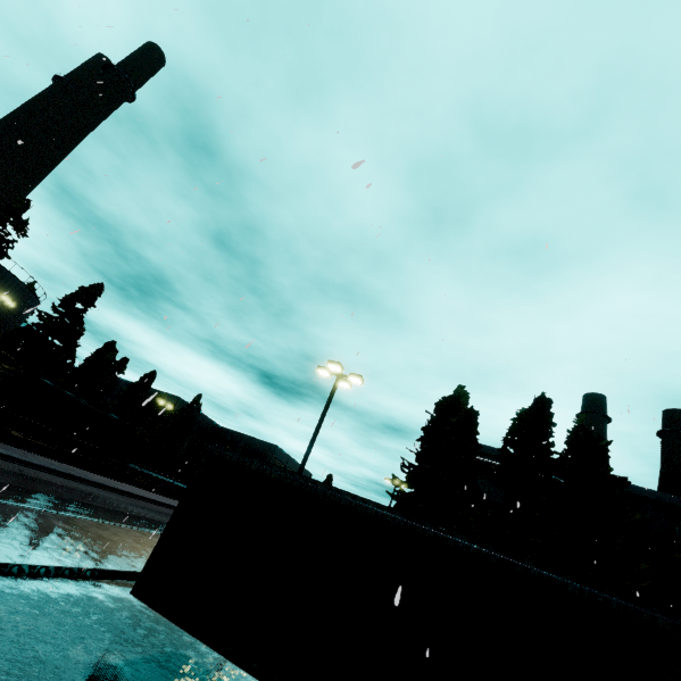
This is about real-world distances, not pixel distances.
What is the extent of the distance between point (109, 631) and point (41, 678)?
7.28ft

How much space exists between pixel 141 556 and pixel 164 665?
685cm

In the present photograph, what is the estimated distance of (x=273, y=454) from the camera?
256 feet

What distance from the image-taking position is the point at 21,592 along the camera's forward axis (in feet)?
22.4

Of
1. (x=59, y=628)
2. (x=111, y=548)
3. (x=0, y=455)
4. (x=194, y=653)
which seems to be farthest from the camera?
(x=0, y=455)

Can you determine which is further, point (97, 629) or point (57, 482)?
point (57, 482)

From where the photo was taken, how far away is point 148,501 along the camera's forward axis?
3058cm

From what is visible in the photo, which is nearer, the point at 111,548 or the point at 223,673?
the point at 223,673

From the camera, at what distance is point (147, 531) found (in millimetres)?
16739

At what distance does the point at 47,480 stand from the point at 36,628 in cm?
1893

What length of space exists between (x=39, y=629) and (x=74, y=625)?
704 mm

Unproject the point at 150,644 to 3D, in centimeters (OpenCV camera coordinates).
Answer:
(-372, 599, 702)

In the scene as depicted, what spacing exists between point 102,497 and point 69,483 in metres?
2.16

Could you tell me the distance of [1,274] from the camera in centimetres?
3700

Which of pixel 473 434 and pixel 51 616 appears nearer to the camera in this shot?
pixel 51 616

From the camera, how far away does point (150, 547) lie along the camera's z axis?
550 inches

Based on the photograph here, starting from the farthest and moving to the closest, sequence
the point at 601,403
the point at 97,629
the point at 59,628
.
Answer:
the point at 601,403, the point at 97,629, the point at 59,628

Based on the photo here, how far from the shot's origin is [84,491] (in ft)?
72.8

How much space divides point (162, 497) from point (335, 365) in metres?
31.3

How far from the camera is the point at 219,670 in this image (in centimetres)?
717

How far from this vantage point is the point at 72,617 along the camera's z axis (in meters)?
6.73

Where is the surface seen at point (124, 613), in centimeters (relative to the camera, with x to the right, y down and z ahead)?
(-473, 602, 785)

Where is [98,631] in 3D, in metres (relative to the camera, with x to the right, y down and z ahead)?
(-4.50, 5.44, 6.65)
